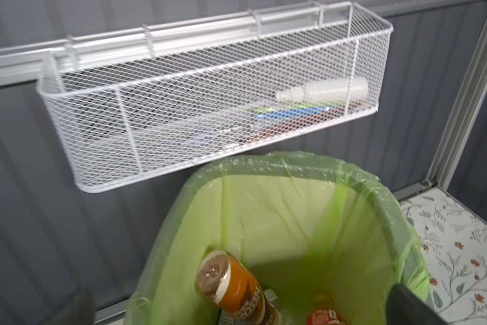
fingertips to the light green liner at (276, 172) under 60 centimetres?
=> Yep
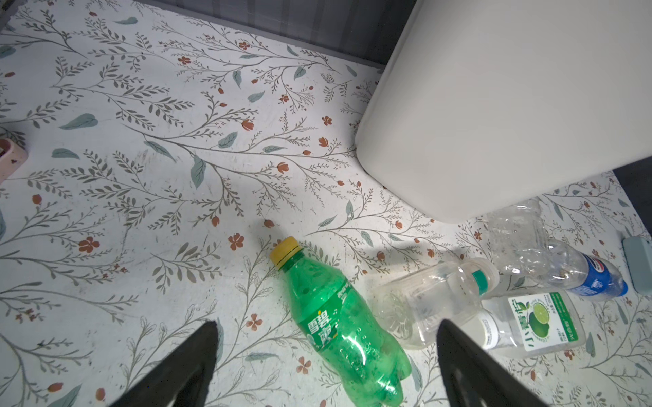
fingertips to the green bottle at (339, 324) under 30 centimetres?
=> Yep
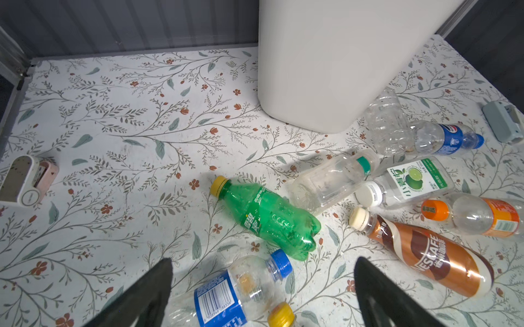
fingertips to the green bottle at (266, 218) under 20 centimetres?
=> Yep
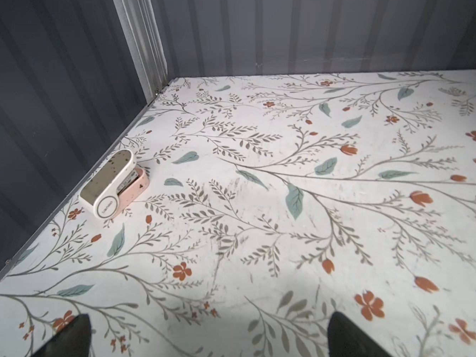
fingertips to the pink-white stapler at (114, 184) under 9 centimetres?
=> Nope
